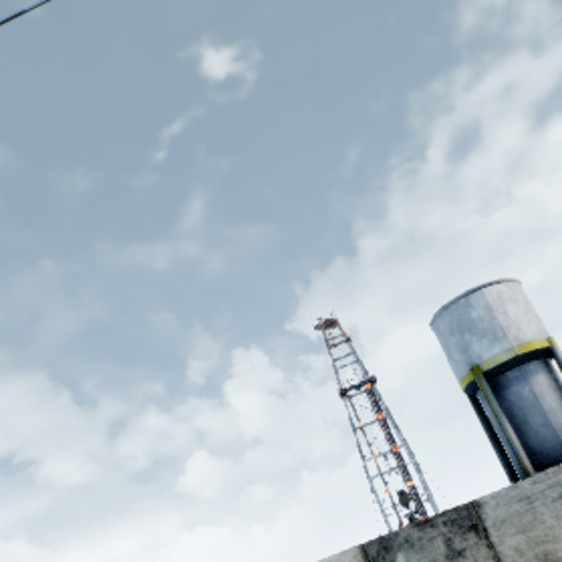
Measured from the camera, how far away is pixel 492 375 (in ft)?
82.5

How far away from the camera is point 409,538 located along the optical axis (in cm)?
656

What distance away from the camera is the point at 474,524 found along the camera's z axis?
6.52m

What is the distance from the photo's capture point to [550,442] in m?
23.5

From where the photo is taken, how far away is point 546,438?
23.6 metres

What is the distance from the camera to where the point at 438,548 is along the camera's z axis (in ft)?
21.2

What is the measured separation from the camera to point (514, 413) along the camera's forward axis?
24.4 meters

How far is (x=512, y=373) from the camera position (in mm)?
24872

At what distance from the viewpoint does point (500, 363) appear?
2477cm
